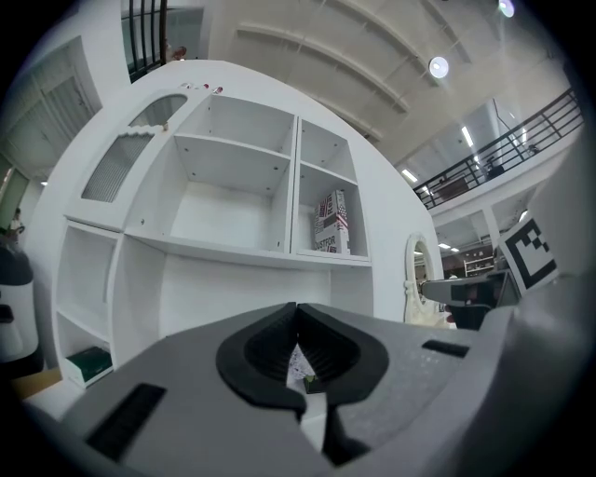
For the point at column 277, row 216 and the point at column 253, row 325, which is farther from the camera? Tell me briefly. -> The point at column 277, row 216.
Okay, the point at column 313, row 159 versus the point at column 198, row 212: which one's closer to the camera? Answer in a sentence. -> I'd say the point at column 198, row 212.
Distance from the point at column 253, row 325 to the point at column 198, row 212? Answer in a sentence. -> The distance is about 580 millimeters.
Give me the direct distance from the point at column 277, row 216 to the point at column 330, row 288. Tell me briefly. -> About 410 millimeters, straight-line.
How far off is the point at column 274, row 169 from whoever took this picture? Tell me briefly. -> Roughly 470 millimeters from the viewpoint.
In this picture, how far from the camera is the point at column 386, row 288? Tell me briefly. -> Maybe 776 millimeters.
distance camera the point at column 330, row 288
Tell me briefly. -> Estimated at 621 millimeters.
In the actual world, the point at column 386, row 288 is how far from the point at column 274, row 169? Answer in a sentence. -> I'd say 920 millimeters.
